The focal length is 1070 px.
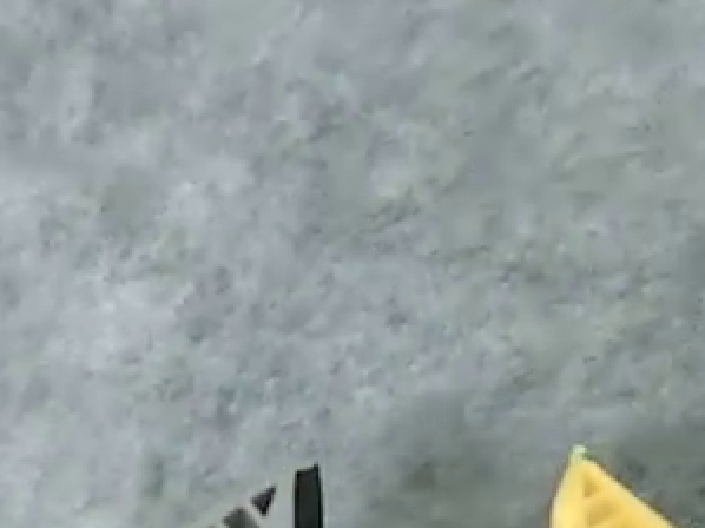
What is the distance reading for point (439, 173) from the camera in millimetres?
144

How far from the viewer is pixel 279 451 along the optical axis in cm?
14.2

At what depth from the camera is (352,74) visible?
0.476ft

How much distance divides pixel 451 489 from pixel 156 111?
0.064 metres

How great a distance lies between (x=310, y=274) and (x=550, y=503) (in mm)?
44

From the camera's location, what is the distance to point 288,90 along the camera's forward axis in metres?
0.145

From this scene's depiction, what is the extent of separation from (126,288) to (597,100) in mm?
68

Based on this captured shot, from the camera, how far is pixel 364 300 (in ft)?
0.468

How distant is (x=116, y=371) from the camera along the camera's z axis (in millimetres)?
143

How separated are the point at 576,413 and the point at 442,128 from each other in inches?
1.65

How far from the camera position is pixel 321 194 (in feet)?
0.472

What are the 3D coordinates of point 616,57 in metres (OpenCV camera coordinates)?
(0.035, -0.027, 0.144)

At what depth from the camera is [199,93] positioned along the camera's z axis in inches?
5.73

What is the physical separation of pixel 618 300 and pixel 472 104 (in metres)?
0.032

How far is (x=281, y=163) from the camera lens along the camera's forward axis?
0.474 feet

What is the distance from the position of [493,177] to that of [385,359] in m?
0.028

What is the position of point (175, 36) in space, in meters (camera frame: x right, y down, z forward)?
(-0.024, -0.030, 0.146)

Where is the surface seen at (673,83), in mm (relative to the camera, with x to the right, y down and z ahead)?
(42, -24, 143)
